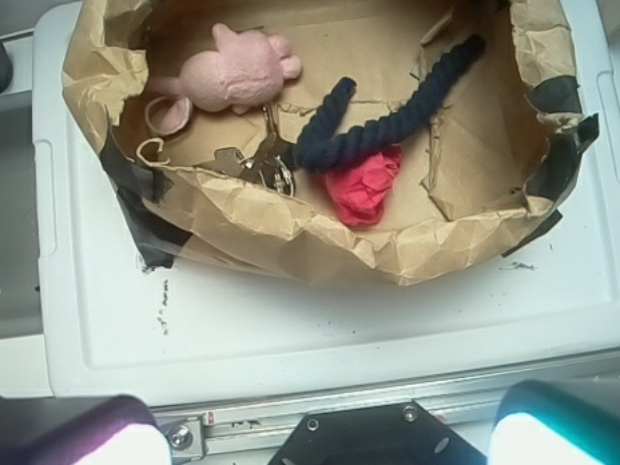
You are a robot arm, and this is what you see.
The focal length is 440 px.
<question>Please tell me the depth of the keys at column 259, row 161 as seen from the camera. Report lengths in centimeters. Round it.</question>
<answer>30</answer>
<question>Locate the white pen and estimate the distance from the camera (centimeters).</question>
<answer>Not found.</answer>
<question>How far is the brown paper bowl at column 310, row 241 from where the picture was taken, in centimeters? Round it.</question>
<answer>18</answer>
